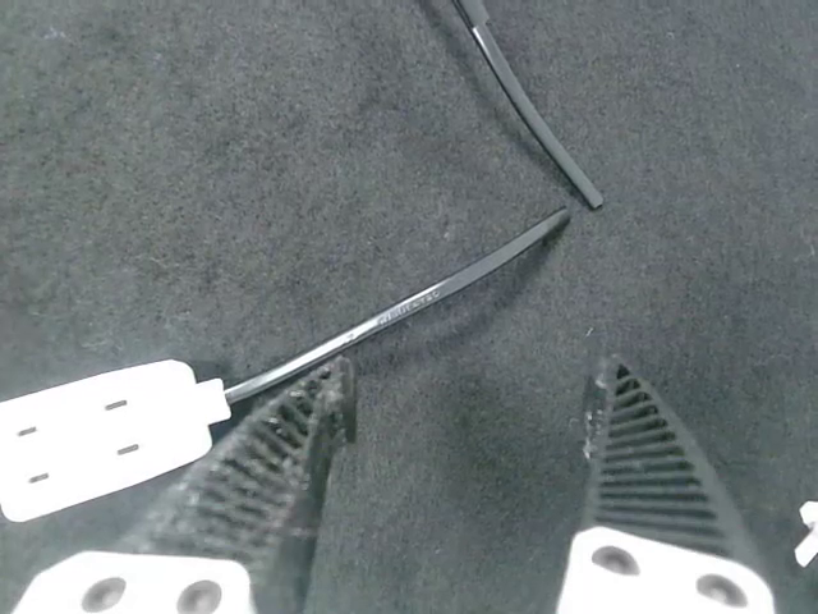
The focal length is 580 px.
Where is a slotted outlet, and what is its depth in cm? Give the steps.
Pixel: (104, 436)
Endpoints: (91, 378), (123, 487)
Span in the image = sqrt((123 - 91)**2 + (487 - 378)**2) = 114 px
Physical span ~ 3.0 cm
Distance from the camera = focal length * physical span / span in the image = 580 * 3.0 / 114 = 15.3 cm
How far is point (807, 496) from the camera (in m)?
0.19
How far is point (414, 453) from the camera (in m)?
0.17
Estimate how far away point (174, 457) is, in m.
0.15
